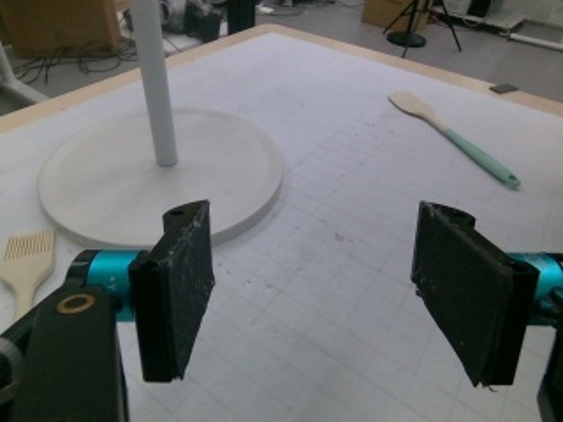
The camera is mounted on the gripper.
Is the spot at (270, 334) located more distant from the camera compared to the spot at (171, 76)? No
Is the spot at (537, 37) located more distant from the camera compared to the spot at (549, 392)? Yes
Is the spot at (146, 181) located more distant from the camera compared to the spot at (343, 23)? No
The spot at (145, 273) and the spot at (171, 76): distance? Around 48.5 centimetres
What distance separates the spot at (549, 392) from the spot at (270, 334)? Around 17.9 centimetres
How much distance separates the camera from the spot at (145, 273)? Around 7.3 centimetres
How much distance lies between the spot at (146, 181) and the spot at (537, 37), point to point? Around 352.8 centimetres
